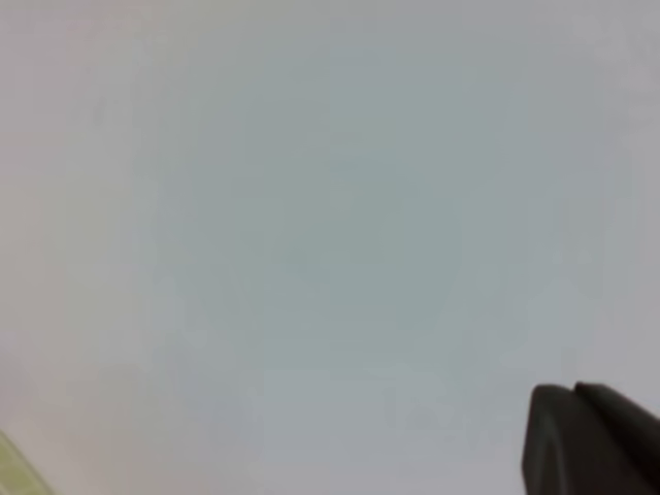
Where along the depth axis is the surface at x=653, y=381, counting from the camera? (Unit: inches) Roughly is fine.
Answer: 11 inches
